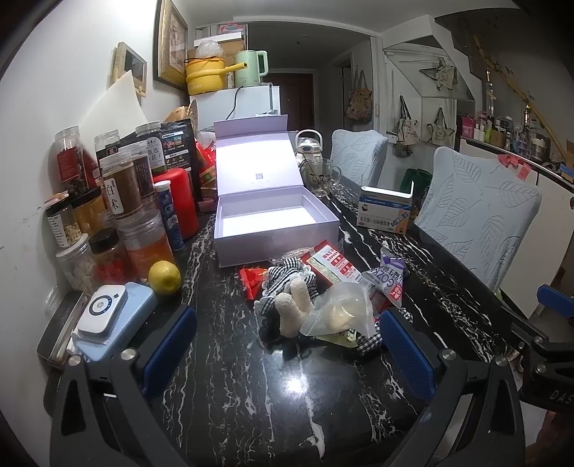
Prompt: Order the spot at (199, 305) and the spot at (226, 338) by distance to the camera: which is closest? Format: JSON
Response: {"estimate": "spot at (226, 338)"}

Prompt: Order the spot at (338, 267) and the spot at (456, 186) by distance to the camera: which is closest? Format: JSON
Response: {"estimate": "spot at (338, 267)"}

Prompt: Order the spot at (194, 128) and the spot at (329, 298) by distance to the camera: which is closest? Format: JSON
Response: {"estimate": "spot at (329, 298)"}

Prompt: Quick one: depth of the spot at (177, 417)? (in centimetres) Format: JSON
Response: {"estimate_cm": 15.0}

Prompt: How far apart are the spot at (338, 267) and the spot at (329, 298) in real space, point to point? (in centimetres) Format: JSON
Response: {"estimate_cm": 7.7}

